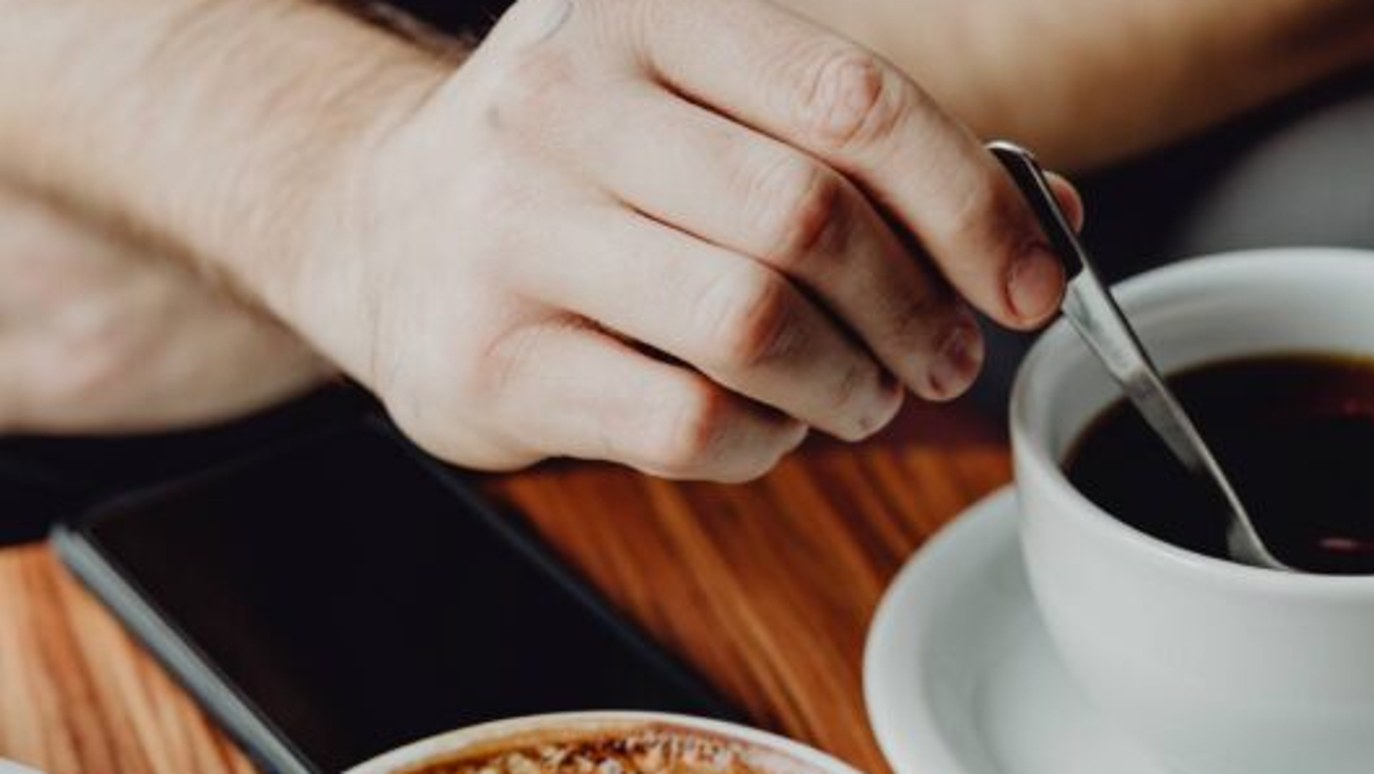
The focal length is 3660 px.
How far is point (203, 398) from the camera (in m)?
0.960
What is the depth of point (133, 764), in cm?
64.5
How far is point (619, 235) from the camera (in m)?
0.641
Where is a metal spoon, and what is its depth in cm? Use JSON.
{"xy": [1128, 351], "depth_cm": 63.4}
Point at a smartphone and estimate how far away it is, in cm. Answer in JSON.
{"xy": [362, 598], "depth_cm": 67.9}
